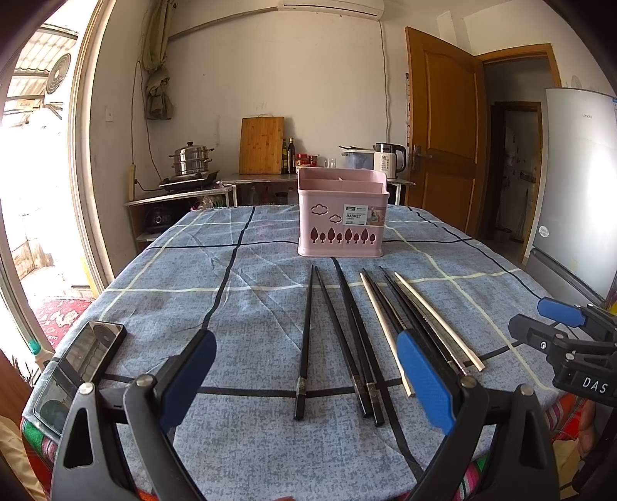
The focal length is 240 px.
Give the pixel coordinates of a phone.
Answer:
(83, 362)

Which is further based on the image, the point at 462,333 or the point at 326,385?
the point at 462,333

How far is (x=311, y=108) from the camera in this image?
1458 mm

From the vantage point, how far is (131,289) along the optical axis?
283mm

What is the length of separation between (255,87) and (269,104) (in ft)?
0.596

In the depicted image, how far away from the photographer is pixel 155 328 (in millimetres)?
217

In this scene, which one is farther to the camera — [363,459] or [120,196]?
[120,196]

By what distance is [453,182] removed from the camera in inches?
56.74

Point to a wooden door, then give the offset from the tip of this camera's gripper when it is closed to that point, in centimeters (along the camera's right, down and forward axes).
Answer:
(444,135), offset (97.6, -94.7, 114.5)

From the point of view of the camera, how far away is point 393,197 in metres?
1.436

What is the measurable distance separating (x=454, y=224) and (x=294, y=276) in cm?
178.9

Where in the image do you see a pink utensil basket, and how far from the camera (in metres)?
(341, 214), 0.361 metres

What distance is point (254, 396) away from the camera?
15.8 centimetres

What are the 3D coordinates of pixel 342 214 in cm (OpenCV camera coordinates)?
(5.8, -7.9, 36.1)

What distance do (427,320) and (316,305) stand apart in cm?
12.9

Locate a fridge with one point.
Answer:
(575, 193)

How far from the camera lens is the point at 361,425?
0.448 feet

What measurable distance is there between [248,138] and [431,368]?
1.747 m

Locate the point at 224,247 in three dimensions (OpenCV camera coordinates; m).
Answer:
(-0.146, -0.031, 0.410)

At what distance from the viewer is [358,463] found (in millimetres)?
109

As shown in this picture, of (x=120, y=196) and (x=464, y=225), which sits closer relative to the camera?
(x=120, y=196)

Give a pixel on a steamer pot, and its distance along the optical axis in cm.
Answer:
(191,162), 124.6 cm
